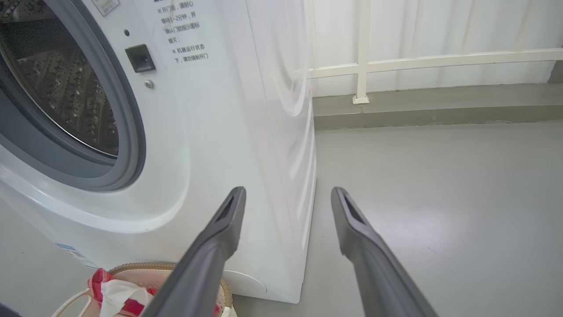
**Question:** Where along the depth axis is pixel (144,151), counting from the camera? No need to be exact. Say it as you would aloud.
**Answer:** Twenty-five centimetres.

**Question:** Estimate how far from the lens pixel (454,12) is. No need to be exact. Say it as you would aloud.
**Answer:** Seventy-seven centimetres.

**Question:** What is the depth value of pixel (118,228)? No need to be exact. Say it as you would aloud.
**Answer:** Thirty-six centimetres.

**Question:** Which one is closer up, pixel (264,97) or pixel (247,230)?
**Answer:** Pixel (264,97).

